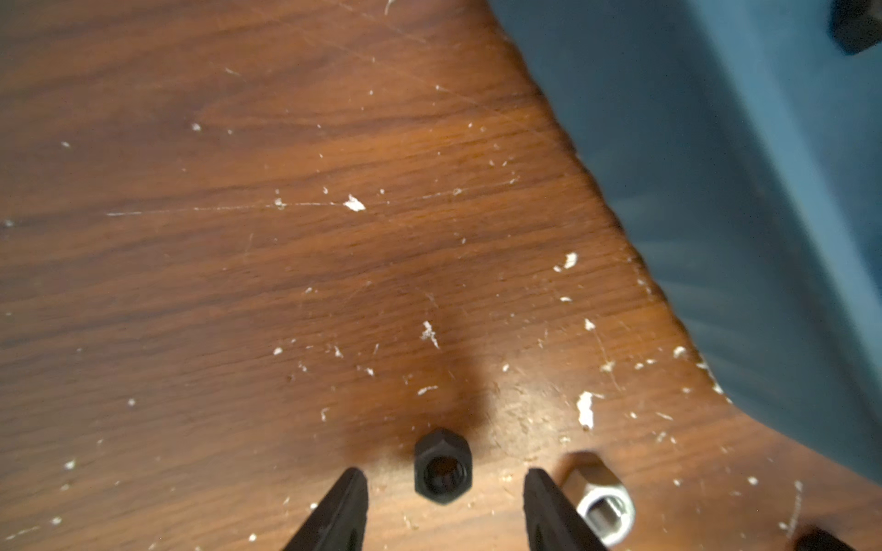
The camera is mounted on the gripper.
(1) Does nudging the black nut at 442,481 toward the right edge of the picture mean closing in on the silver nut at 603,510 sideways?
Solution: yes
(2) Suppose the image is cut in two down the middle and only the left piece is saved. Is the silver nut at 603,510 in the saved piece?
Solution: no
